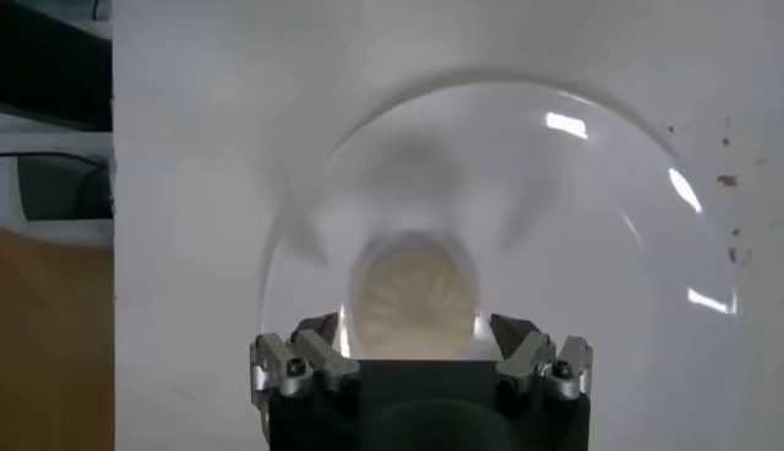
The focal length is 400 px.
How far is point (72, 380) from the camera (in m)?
1.078
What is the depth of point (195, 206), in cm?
27.3
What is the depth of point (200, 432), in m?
0.268
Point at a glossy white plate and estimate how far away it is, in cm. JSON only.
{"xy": [507, 168], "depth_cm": 28.2}
